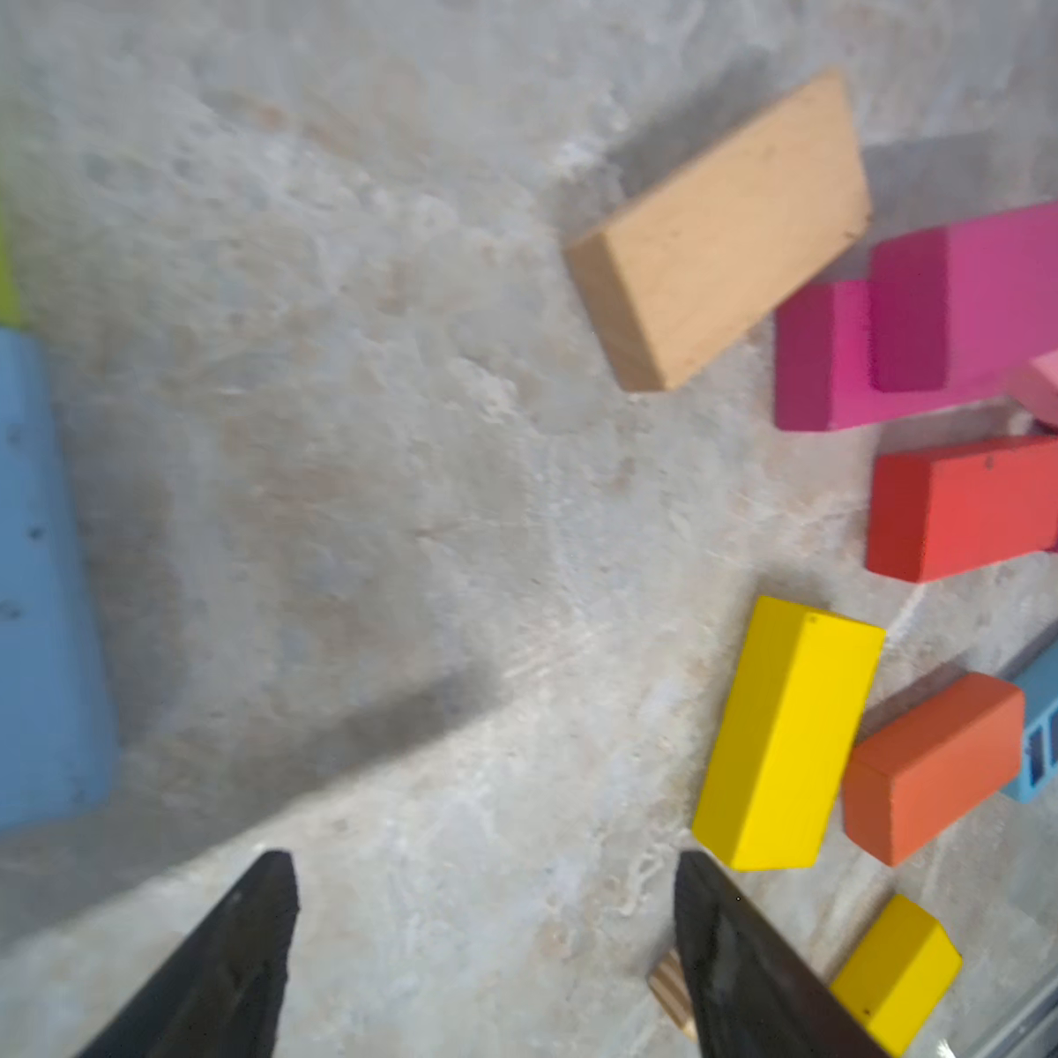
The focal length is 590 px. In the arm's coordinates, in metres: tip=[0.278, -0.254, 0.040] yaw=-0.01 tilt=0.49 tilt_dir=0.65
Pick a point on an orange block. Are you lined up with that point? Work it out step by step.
Orange block: at (937, 762)
Where the gripper would land: (434, 779)
Error right in the image ≈ 0.143 m
Error up in the image ≈ -0.022 m (measured parallel to the ground, though from here the point appears above the landing spot)
Image right, in the arm's axes = (cos(yaw), sin(yaw)) = (cos(-0.01), sin(-0.01)) = (1.000, -0.010)
Image up, in the arm's axes = (-sin(yaw), cos(yaw)) = (0.010, 1.000)
Move = error right × image right + error up × image up = 0.143 × (1.000, -0.010) + (-0.022) × (0.010, 1.000) = (0.143, -0.023) m
New position = tip + move = (0.278, -0.254) + (0.143, -0.023) = (0.421, -0.277) m
Length of the move = √(0.143² + (-0.023)²) = 0.145 m
Lined up (within 0.02 m)? 0.145 ≥ 0.02, so no
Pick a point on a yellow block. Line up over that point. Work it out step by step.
Yellow block: at (808, 655)
Where the gripper would land: (434, 779)
Error right in the image ≈ 0.086 m
Error up in the image ≈ 0.017 m
Image right, in the arm's axes = (cos(yaw), sin(yaw)) = (cos(-0.01), sin(-0.01)) = (1.000, -0.010)
Image up, in the arm's axes = (-sin(yaw), cos(yaw)) = (0.010, 1.000)
Move = error right × image right + error up × image up = 0.086 × (1.000, -0.010) + 0.017 × (0.010, 1.000) = (0.086, 0.016) m
New position = tip + move = (0.278, -0.254) + (0.086, 0.016) = (0.364, -0.238) m
Length of the move = √(0.086² + 0.016²) = 0.087 m
Already lined up (within 0.02 m)? 0.087 ≥ 0.02, so no
